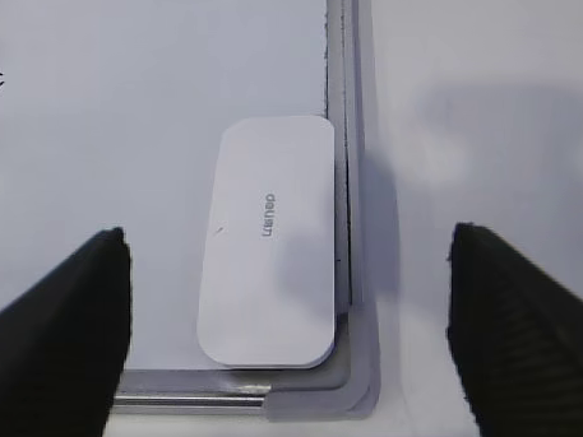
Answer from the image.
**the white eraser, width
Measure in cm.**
6.0

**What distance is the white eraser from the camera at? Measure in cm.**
29.0

